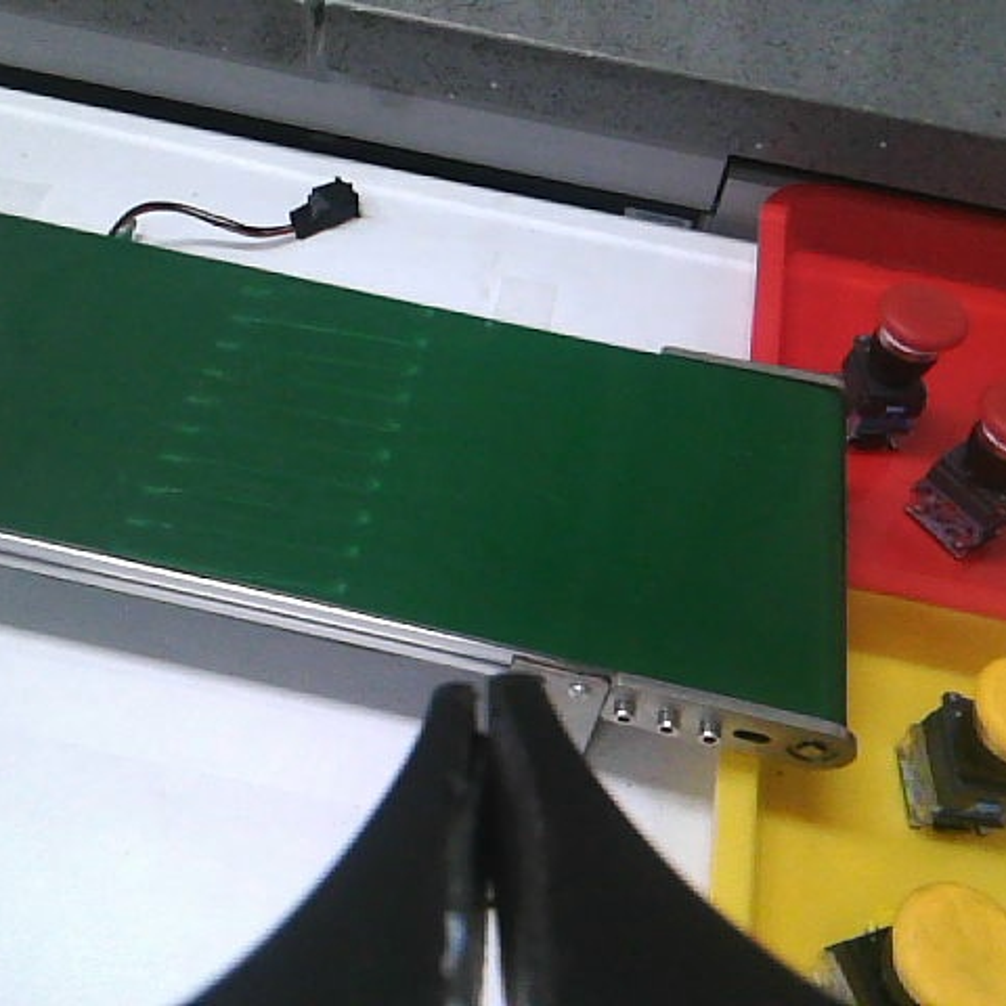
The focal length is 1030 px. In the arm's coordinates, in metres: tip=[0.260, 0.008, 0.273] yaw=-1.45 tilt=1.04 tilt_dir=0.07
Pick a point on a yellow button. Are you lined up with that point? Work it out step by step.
Yellow button: at (960, 954)
Where the gripper would land, going straight down: below the picture
Gap right in the picture ≈ 0.142 m
Gap up in the picture ≈ 0.030 m
Picture right, in the arm's axes = (cos(yaw), sin(yaw)) = (cos(-1.45), sin(-1.45)) = (0.121, -0.993)
Picture up, in the arm's axes = (-sin(yaw), cos(yaw)) = (0.993, 0.121)
Move = gap right × picture right + gap up × picture up = 0.142 × (0.121, -0.993) + 0.030 × (0.993, 0.121) = (0.047, -0.137) m
New position = tip + move = (0.260, 0.008) + (0.047, -0.137) = (0.307, -0.129) m
Length of the move = √(0.047² + (-0.137)²) = 0.145 m
Lined up (within 0.02 m)? 0.145 ≥ 0.02, so no
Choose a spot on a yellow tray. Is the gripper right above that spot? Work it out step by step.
Yellow tray: at (816, 860)
Where the gripper would land, going straight down: below the picture
Gap right in the picture ≈ 0.137 m
Gap up in the picture ≈ 0.081 m
Picture right, in the arm's axes = (cos(yaw), sin(yaw)) = (cos(-1.45), sin(-1.45)) = (0.121, -0.993)
Picture up, in the arm's axes = (-sin(yaw), cos(yaw)) = (0.993, 0.121)
Move = gap right × picture right + gap up × picture up = 0.137 × (0.121, -0.993) + 0.081 × (0.993, 0.121) = (0.097, -0.126) m
New position = tip + move = (0.260, 0.008) + (0.097, -0.126) = (0.357, -0.118) m
Length of the move = √(0.097² + (-0.126)²) = 0.159 m
Lined up (within 0.02 m)? 0.159 ≥ 0.02, so no
